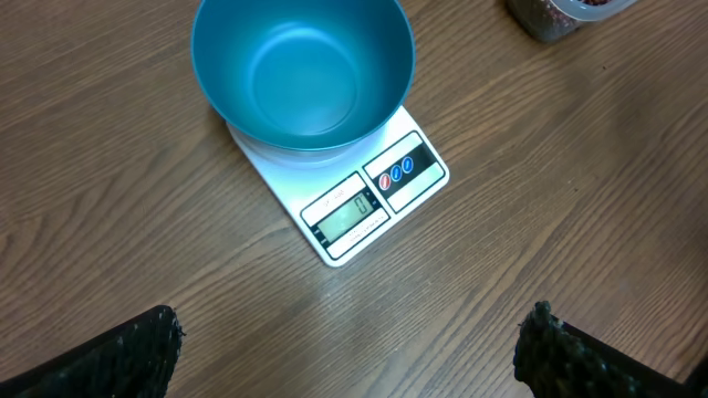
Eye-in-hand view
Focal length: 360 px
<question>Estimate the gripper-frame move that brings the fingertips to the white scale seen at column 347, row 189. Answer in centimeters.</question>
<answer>0.7 centimeters to the left, 6.6 centimeters down, 23.2 centimeters forward</answer>
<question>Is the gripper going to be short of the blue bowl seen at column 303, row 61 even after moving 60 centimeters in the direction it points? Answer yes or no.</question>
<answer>no</answer>
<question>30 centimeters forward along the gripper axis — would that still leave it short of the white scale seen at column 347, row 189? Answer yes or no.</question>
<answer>no</answer>
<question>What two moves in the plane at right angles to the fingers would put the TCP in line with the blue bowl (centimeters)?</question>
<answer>4.7 centimeters to the left, 4.2 centimeters up</answer>
